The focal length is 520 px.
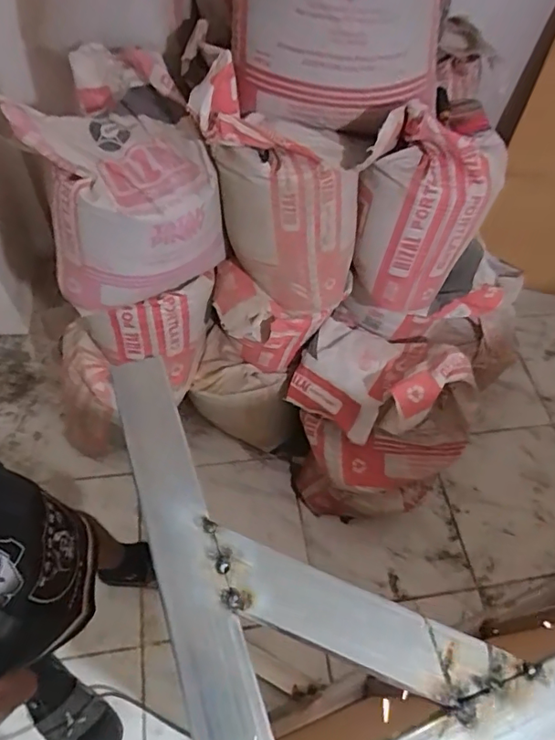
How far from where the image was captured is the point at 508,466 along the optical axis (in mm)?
1401

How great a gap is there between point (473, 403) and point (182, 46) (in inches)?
34.92

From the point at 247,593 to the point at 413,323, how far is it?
89.4 cm

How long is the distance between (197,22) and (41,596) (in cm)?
85.7

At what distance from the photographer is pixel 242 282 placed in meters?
0.986

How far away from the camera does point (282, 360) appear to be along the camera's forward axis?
3.776 feet

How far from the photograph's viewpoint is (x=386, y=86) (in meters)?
0.779

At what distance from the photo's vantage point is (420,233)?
888 millimetres

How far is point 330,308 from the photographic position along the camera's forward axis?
40.34 inches

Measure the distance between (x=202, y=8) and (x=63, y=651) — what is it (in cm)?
123.2

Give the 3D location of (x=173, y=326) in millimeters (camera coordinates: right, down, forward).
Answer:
(-203, -85, 1009)

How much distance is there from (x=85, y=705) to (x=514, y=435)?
1.222m

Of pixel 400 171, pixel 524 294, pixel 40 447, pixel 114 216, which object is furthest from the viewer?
pixel 524 294

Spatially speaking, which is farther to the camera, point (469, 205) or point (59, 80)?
point (59, 80)

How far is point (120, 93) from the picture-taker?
87.0 cm

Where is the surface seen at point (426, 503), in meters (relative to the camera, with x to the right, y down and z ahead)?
(0.386, 0.346, 1.333)

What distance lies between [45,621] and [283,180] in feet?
2.222

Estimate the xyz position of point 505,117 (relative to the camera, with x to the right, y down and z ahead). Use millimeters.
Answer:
(650, -720, 1470)

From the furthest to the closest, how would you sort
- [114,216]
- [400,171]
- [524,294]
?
[524,294] > [400,171] > [114,216]

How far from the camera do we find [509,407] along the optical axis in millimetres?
1479

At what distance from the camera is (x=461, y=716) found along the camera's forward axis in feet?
1.154

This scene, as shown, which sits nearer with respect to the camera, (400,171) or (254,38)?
(254,38)

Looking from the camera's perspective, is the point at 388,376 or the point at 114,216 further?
the point at 388,376
